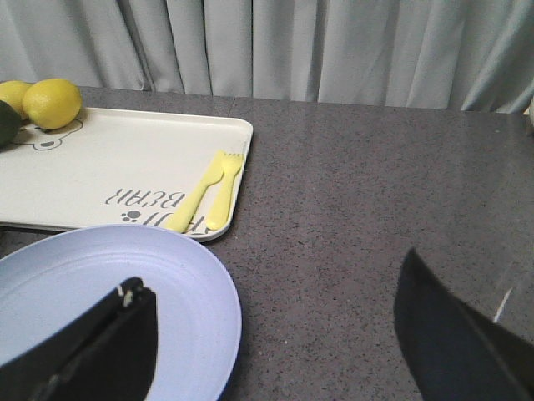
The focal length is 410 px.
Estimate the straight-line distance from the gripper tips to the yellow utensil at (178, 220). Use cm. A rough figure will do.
32 centimeters
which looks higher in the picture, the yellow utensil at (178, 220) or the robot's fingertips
the yellow utensil at (178, 220)
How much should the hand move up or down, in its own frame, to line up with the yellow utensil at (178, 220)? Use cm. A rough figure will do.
11 centimeters down
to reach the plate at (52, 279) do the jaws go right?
no
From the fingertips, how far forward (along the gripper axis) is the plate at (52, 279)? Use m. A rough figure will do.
0.21 meters
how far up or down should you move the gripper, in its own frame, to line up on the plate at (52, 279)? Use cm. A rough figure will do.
13 centimeters down
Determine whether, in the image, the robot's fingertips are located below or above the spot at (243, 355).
above
